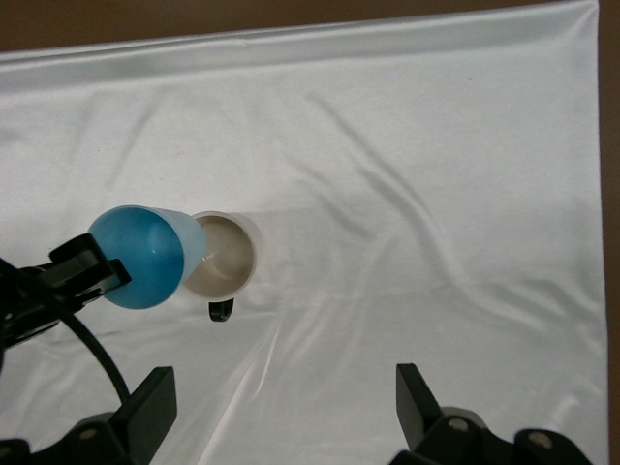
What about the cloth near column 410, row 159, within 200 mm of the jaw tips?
no

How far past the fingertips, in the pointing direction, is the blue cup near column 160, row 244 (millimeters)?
approximately 156 mm

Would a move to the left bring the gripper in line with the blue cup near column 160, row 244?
yes

